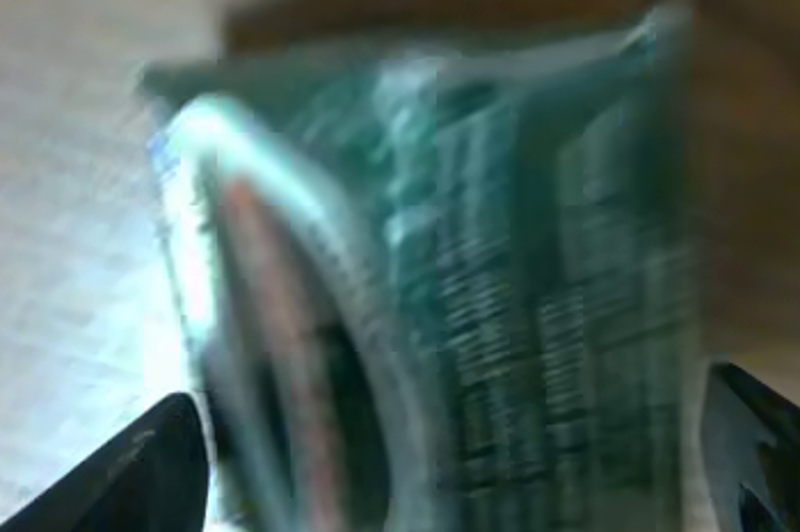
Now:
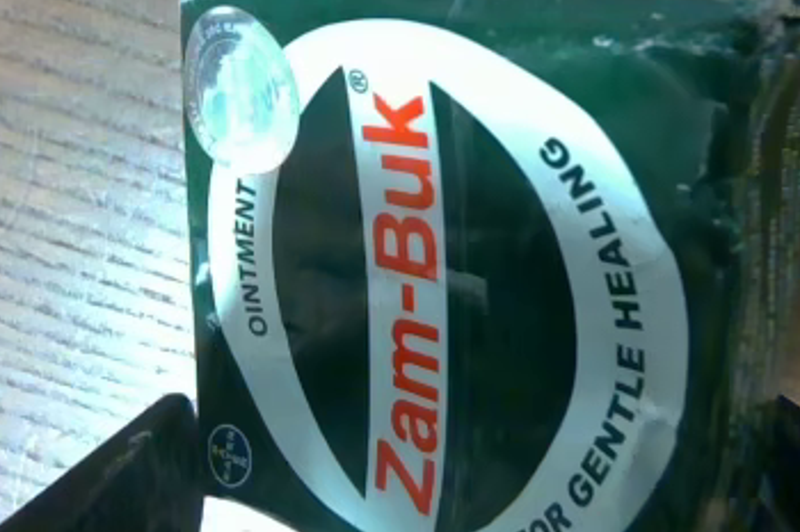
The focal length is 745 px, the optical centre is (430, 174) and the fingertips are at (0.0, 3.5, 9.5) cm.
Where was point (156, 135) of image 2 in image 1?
[75, 161]
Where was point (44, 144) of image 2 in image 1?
out of view
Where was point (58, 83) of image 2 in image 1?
out of view
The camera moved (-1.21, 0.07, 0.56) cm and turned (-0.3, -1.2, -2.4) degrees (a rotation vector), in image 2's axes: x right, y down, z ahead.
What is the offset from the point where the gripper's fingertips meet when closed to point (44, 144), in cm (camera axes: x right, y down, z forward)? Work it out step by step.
Match in image 1: out of view, so can't triangulate
Depth ≈ 10.8 cm
Right of the camera = (x - centre x) * depth / focal length = (44 - 430) * 10.8 / 745 = -5.6 cm
Down from the camera = (y - centre y) * depth / focal length = (144 - 174) * 10.8 / 745 = -0.4 cm
Offset = (right, down, depth) - fingertips = (-5.6, -0.4, 10.8) - (0.0, 3.5, 9.5) = (-5.6, -3.9, 1.3) cm
If I closed now, would that point be between the fingertips? no
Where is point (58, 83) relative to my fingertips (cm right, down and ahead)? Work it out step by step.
Match in image 1: out of view, so can't triangulate
Depth ≈ 10.6 cm
Right of the camera = (x - centre x) * depth / focal length = (58 - 430) * 10.6 / 745 = -5.3 cm
Down from the camera = (y - centre y) * depth / focal length = (83 - 174) * 10.6 / 745 = -1.3 cm
Offset = (right, down, depth) - fingertips = (-5.3, -1.3, 10.6) - (0.0, 3.5, 9.5) = (-5.3, -4.8, 1.1) cm
If I closed now, would that point be between the fingertips? no
